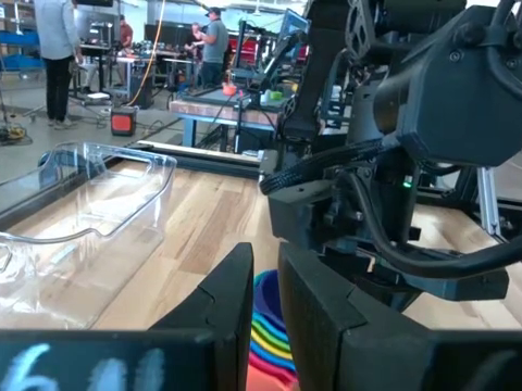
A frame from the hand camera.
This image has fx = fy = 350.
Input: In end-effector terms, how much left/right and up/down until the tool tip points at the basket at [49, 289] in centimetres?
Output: Go 20.4 centimeters left and 15.6 centimeters down.
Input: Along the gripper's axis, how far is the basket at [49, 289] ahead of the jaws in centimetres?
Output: Close to 21.0 centimeters.
